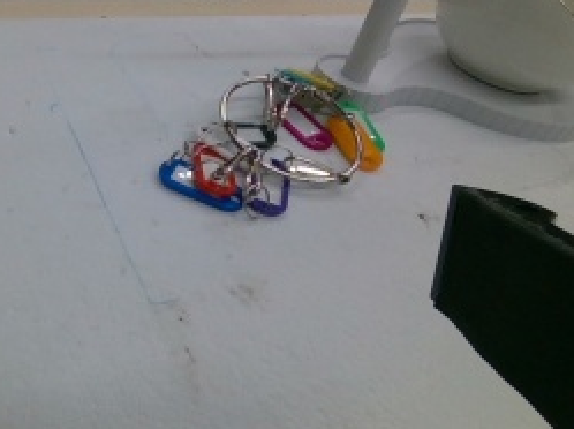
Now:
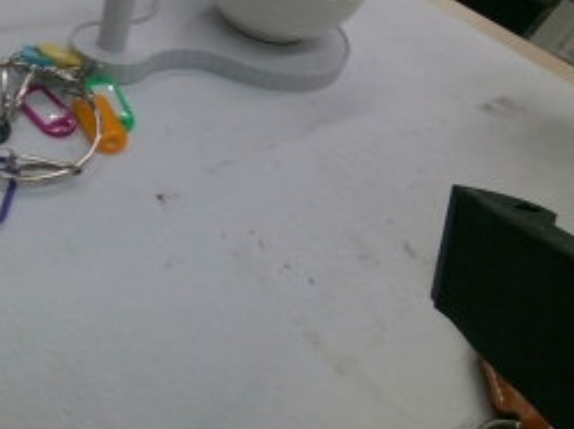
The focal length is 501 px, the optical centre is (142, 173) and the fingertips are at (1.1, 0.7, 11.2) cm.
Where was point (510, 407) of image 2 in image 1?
out of view
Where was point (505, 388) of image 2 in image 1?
out of view
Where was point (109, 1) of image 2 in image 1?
[364, 33]
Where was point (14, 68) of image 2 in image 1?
[278, 84]
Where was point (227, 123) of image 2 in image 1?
[473, 160]
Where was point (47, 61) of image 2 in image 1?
[305, 82]
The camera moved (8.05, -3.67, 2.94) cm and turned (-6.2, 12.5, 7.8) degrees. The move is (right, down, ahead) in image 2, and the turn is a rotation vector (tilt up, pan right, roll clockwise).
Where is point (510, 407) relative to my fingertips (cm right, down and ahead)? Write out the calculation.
Same point in image 1: out of view, so can't triangulate
Depth ≈ 21.0 cm
Right of the camera ≈ 15.6 cm
Down from the camera ≈ 9.9 cm
Offset = (right, down, depth) - fingertips = (15.6, 9.9, 21.0) - (1.1, 0.7, 11.2) = (14.5, 9.2, 9.8) cm
Between the fingers? no
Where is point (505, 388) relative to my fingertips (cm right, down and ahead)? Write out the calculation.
Same point in image 1: out of view, so can't triangulate
Depth ≈ 21.6 cm
Right of the camera ≈ 15.9 cm
Down from the camera ≈ 9.4 cm
Offset = (right, down, depth) - fingertips = (15.9, 9.4, 21.6) - (1.1, 0.7, 11.2) = (14.8, 8.7, 10.4) cm
Between the fingers? no
